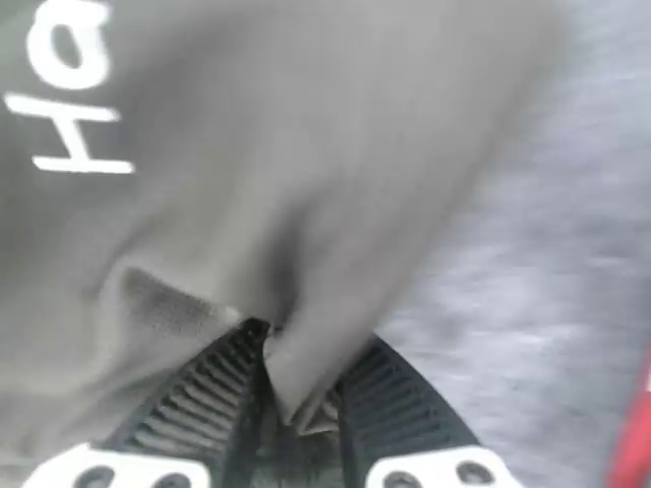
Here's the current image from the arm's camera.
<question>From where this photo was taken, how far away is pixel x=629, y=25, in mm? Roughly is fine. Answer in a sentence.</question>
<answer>It's 115 mm away.</answer>
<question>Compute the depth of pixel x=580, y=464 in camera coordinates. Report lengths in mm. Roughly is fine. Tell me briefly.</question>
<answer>179 mm from the camera.</answer>
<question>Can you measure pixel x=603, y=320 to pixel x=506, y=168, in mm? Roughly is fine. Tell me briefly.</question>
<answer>Just about 66 mm.</answer>
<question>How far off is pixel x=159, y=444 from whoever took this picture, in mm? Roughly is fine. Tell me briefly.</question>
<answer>Roughly 80 mm.</answer>
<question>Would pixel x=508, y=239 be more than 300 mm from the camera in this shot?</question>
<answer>No.</answer>
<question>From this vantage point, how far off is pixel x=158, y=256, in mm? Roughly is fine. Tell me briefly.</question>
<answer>Roughly 132 mm.</answer>
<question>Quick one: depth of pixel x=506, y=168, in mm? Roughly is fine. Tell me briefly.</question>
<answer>Looks like 129 mm.</answer>
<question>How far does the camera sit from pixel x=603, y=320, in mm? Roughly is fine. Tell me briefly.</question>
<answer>Approximately 153 mm.</answer>
